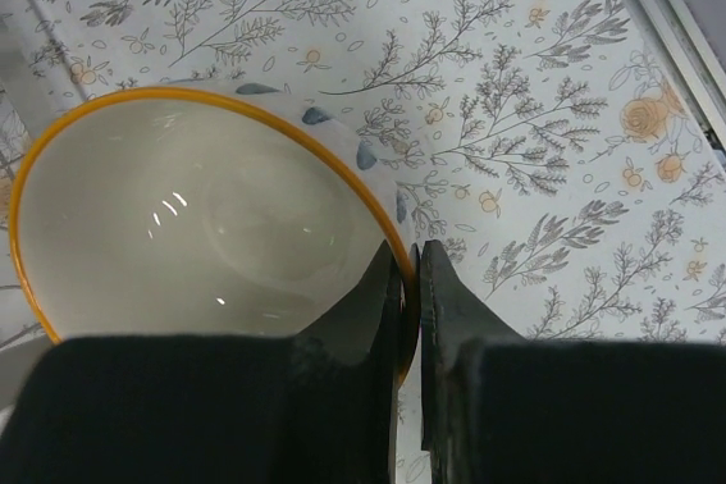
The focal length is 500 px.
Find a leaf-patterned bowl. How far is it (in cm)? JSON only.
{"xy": [183, 205], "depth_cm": 16.0}
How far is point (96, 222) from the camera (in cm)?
14.6
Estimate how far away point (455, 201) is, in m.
0.335
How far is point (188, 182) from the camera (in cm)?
15.6
